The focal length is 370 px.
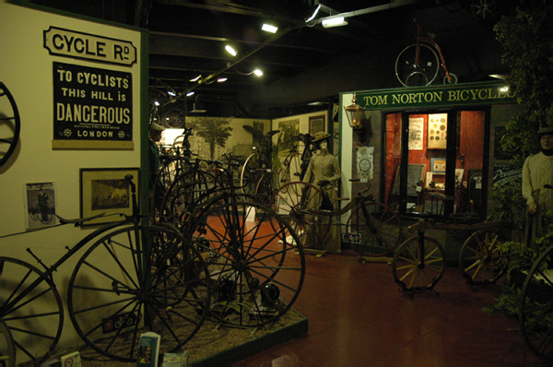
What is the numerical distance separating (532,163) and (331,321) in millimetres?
2736

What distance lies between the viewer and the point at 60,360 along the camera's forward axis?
7.77ft

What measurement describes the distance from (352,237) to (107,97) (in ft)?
14.7

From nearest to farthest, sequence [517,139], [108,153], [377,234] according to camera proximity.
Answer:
[108,153]
[517,139]
[377,234]

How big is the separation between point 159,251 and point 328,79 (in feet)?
21.6

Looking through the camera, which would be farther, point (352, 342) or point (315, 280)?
point (315, 280)

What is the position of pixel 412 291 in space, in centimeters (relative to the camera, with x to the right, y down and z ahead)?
(159, 126, 437)

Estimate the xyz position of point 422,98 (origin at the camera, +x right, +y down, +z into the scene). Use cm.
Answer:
(220, -129, 565)

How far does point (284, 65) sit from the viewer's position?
32.6 feet

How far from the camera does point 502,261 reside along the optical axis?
471cm

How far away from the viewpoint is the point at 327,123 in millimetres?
8648

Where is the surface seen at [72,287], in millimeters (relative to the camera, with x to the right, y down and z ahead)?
(-1413, 718, 2592)

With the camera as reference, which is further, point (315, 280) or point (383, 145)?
point (383, 145)

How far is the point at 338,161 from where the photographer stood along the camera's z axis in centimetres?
640

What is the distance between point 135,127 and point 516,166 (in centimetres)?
463

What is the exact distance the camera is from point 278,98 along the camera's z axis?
11.4 m

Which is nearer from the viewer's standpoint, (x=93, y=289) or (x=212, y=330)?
(x=93, y=289)

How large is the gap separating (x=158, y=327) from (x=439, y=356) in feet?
7.94

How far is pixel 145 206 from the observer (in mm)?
3232

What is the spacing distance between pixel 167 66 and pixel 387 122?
233 inches

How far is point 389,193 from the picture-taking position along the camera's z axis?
19.9ft

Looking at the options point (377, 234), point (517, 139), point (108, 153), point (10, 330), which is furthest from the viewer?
point (377, 234)

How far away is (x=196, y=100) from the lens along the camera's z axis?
42.1ft
